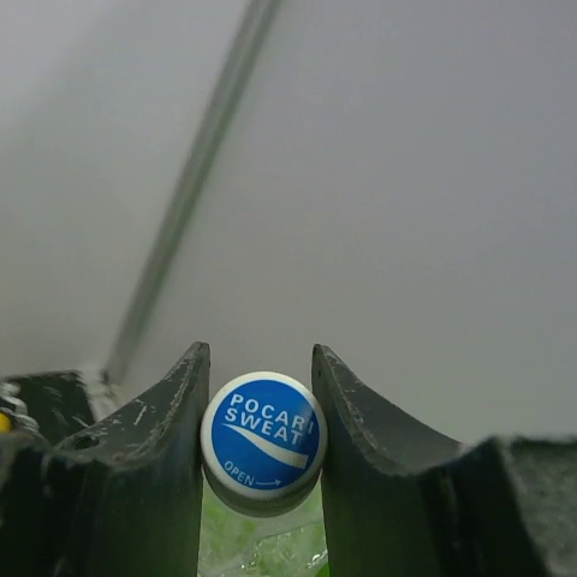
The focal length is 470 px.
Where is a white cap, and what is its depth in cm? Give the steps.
Position in the image: (263, 426)
Edge pixels: (263, 372), (263, 515)
Span in the image = 515 - 372 = 143 px
Real span ≈ 3.3 cm
Depth = focal length × real span / span in the image = 470 × 3.3 / 143 = 10.8 cm
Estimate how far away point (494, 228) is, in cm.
39.4
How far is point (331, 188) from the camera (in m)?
0.52
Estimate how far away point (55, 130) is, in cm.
53.9
